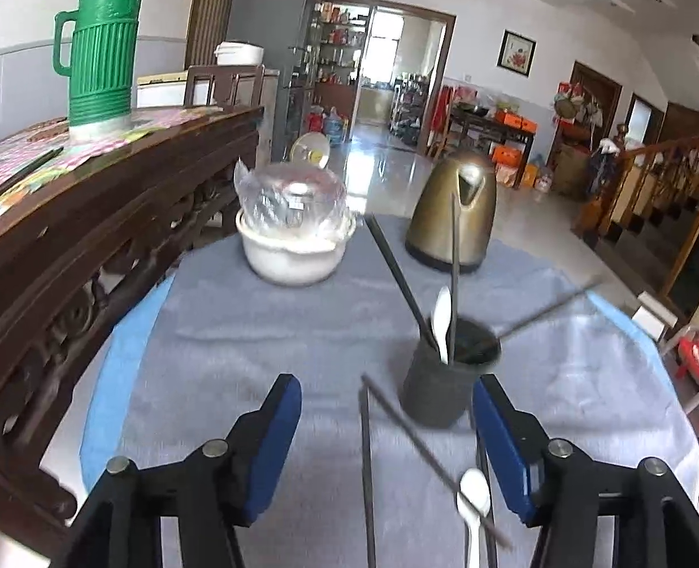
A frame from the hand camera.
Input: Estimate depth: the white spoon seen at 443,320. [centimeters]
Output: Approximately 31.3 cm.
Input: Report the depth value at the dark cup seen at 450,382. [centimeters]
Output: Approximately 28.3 cm.
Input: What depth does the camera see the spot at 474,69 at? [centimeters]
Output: Approximately 361.1 cm.
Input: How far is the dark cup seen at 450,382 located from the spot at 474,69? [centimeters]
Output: Approximately 461.1 cm.
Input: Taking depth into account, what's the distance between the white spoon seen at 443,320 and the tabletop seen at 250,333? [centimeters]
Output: Approximately 22.9 cm.
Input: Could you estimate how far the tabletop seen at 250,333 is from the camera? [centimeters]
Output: Approximately 40.6 cm.
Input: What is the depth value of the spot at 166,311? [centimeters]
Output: Approximately 41.3 cm.
